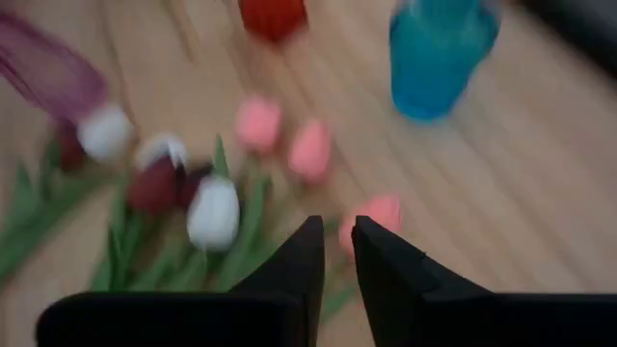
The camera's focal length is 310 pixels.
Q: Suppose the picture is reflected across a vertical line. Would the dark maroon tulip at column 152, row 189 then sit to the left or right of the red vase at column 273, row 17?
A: right
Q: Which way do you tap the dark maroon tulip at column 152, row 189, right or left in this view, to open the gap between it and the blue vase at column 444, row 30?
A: left
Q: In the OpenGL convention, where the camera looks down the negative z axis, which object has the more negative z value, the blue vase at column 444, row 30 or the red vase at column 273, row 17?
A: the red vase
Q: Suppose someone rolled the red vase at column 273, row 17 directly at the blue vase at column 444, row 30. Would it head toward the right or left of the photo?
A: right
